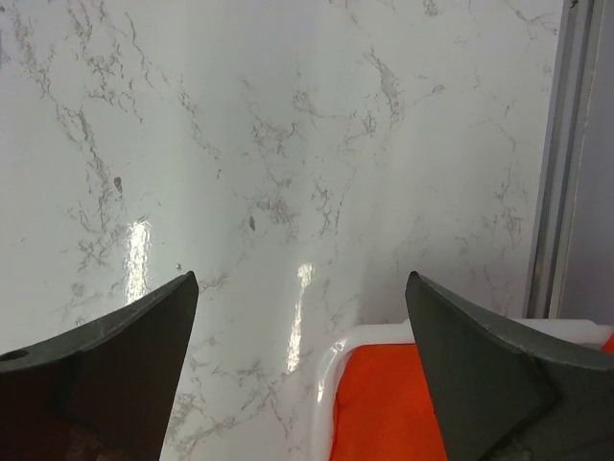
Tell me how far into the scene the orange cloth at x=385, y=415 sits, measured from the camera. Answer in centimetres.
23.5 cm
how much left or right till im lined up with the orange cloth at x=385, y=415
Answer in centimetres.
5.2 cm to the right
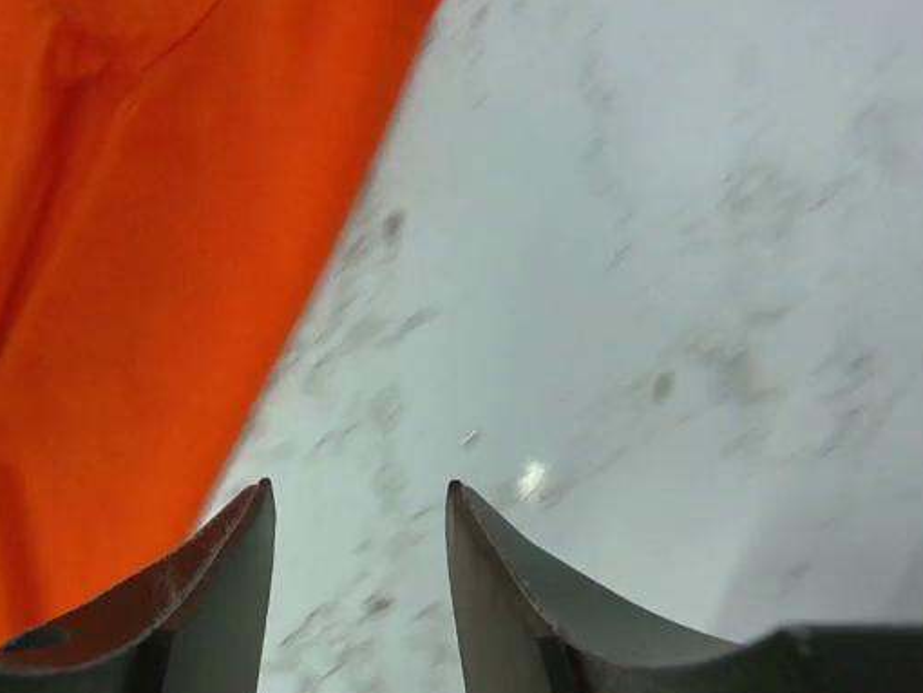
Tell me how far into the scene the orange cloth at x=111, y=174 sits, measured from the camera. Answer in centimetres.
30.6 cm
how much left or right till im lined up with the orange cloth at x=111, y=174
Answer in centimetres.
10.8 cm to the left
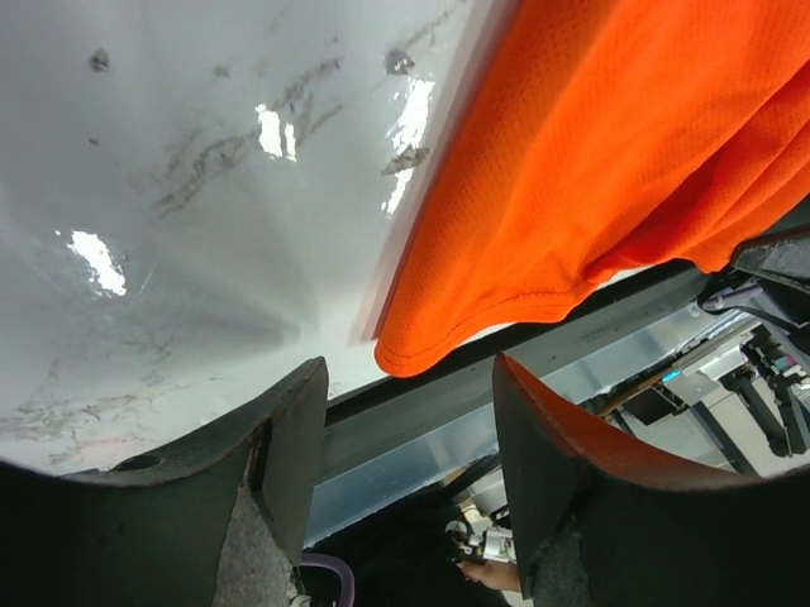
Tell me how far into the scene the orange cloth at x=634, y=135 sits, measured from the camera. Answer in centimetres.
13.8 cm
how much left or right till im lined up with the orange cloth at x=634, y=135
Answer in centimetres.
6.4 cm to the right
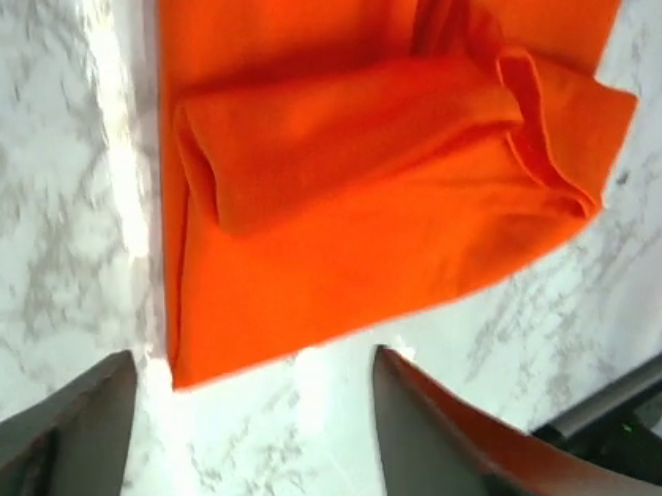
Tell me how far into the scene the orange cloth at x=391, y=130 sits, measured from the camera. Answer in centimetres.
19.8 cm
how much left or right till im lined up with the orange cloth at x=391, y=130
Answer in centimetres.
4.5 cm to the right
